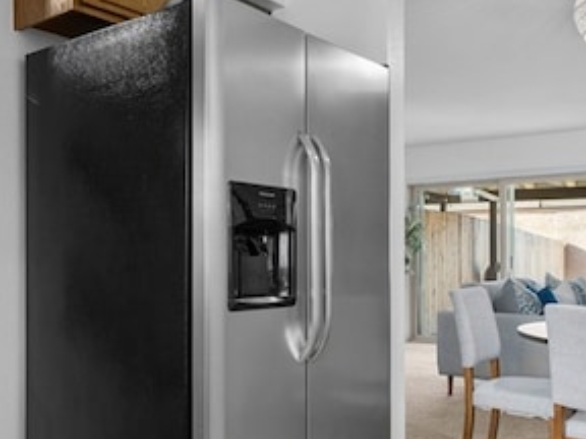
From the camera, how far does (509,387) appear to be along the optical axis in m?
3.46

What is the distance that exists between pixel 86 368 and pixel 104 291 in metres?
0.25

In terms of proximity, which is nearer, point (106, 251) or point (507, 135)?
point (106, 251)

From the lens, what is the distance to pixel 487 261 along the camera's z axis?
916 cm

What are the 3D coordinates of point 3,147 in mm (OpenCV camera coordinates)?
(-945, -234, 2212)

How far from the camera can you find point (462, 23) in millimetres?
4471

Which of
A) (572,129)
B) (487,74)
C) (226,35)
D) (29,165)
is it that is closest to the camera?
(226,35)

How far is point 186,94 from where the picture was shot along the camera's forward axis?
70.2 inches

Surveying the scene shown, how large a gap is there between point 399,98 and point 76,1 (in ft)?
3.87

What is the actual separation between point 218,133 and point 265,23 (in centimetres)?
38

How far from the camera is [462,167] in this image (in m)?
8.88

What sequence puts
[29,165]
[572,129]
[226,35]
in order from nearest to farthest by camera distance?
[226,35]
[29,165]
[572,129]

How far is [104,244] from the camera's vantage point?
1.95 metres

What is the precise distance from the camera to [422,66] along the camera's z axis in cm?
540

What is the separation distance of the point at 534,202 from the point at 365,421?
23.7ft

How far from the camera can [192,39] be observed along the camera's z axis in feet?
5.84

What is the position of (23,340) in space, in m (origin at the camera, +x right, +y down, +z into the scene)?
(-0.89, 0.40, 2.22)

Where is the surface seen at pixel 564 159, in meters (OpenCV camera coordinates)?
(3.07, -0.67, 8.14)

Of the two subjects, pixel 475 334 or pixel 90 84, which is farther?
pixel 475 334

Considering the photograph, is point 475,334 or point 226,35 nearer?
point 226,35

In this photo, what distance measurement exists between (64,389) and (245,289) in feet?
2.19

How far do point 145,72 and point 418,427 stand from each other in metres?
3.44

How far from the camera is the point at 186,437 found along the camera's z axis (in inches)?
68.0
